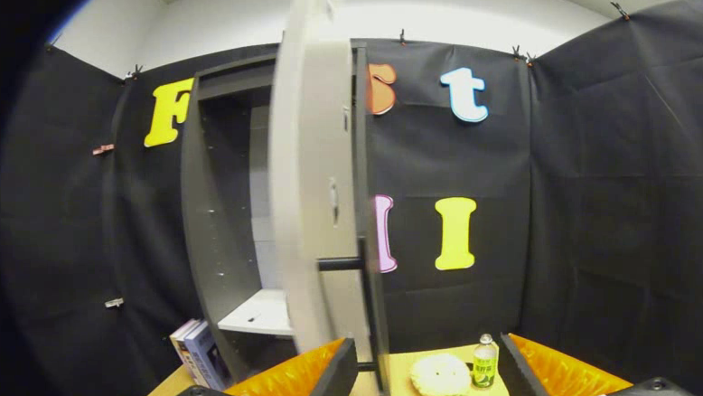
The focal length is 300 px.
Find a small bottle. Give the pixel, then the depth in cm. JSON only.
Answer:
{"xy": [483, 363], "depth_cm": 58.7}

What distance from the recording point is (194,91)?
546mm

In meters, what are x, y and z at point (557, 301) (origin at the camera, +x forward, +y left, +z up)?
(0.869, -0.774, -0.458)

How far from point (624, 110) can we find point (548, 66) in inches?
19.12

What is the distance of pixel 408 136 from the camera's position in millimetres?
1045

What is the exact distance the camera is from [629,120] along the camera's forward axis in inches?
21.87

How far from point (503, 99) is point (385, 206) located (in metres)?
0.716

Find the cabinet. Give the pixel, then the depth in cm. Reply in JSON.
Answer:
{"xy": [216, 217], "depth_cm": 65.1}

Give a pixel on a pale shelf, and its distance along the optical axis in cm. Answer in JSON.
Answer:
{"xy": [260, 313], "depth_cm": 63.1}

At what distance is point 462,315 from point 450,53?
1.262 m

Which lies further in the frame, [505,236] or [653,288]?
[505,236]

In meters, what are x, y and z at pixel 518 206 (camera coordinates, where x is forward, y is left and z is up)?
(1.058, -0.666, -0.032)

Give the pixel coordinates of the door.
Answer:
[312,200]

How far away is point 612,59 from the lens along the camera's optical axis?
568 millimetres

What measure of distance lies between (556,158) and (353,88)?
86.9 centimetres

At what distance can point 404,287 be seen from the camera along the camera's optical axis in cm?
104.8

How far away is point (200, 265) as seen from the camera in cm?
55.6

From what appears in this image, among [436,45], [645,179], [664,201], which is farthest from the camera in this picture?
[436,45]

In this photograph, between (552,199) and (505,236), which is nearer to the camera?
(552,199)

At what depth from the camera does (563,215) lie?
88.2cm

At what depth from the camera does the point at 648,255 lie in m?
0.488
